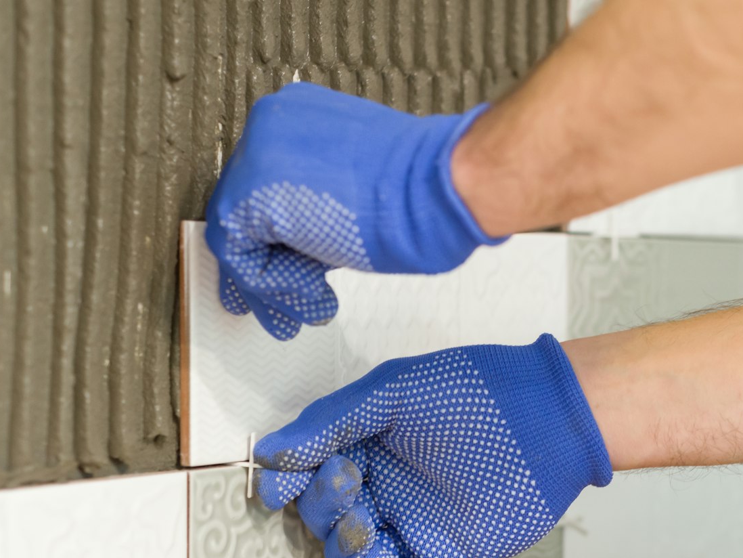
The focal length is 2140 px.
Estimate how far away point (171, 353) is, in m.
0.753
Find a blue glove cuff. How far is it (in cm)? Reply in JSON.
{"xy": [548, 418], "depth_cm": 79.5}
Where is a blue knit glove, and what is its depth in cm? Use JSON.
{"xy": [436, 465], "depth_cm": 79.2}
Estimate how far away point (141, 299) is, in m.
0.740
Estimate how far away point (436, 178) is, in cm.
70.7
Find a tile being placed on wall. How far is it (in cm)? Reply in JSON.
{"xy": [353, 339], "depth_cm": 83.1}
